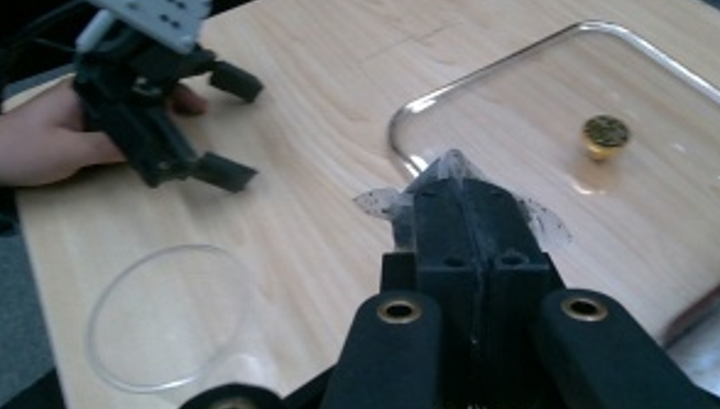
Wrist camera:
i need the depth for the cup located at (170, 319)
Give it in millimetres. Roughly 347 mm from the viewpoint.
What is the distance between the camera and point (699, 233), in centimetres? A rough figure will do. Close to 33 cm.
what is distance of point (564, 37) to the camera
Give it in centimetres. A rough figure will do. 46 cm or so.
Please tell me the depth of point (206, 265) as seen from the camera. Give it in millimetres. The camera is 367 mm from point (206, 265).
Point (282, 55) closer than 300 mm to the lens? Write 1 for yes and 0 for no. 0
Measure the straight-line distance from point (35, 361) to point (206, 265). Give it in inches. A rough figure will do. approx 36 in
